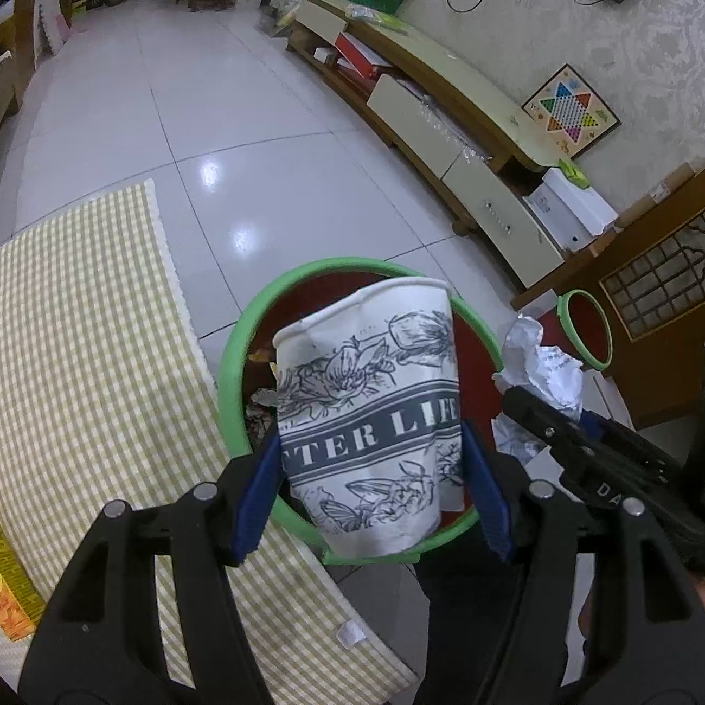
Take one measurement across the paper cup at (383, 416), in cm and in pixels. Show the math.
True size: about 5.9 cm
Edge pixels: (278, 424), (459, 412)
Size in pixels = sqrt((459 - 278)^2 + (424 - 412)^2) = 181 px
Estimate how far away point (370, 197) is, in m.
1.013
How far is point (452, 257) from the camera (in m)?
1.049
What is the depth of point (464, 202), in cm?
103.7
